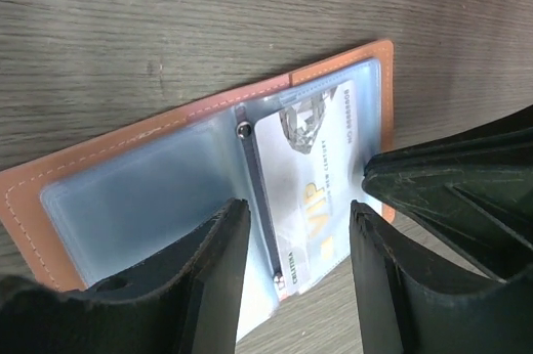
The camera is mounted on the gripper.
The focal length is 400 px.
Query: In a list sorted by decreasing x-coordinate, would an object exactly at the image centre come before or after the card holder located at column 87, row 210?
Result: before
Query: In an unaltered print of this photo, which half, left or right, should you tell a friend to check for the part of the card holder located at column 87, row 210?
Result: left
